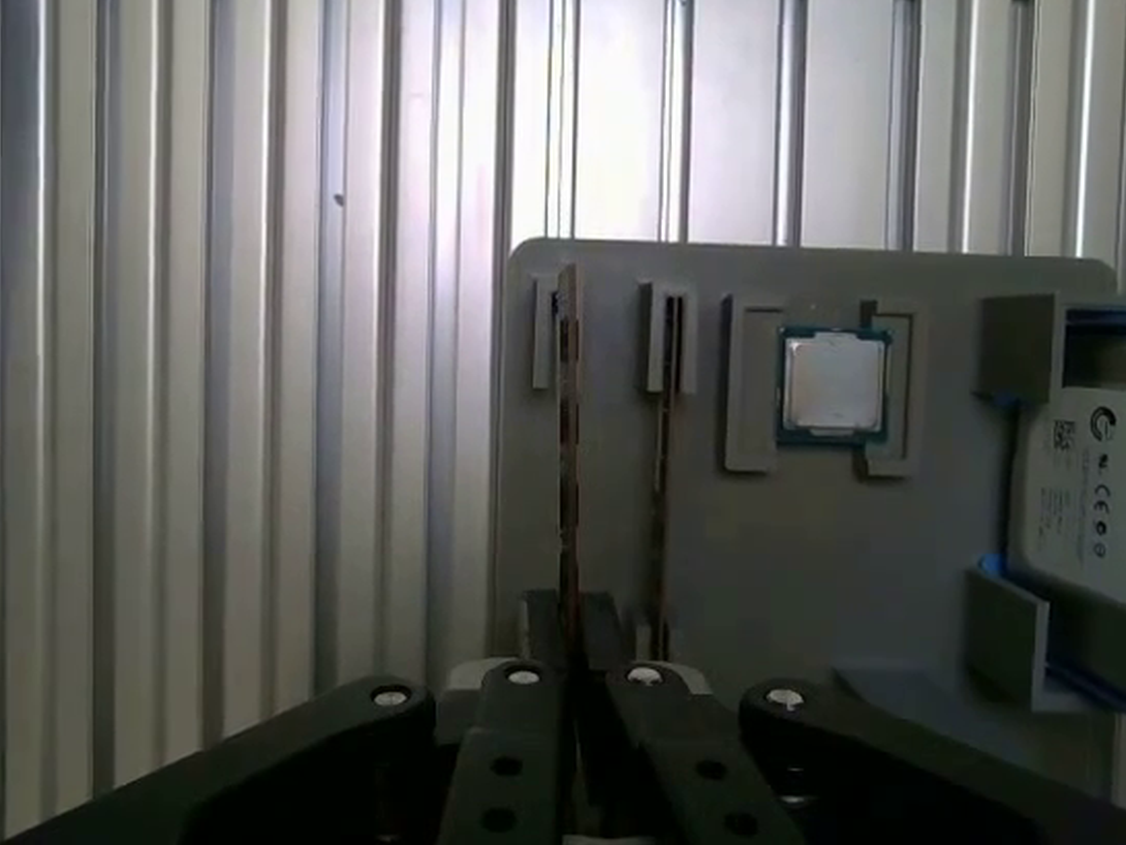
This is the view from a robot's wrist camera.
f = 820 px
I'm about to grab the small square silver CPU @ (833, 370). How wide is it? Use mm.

I'd say 33 millimetres.

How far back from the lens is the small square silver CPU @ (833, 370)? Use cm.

Roughly 26.4 centimetres from the viewpoint.

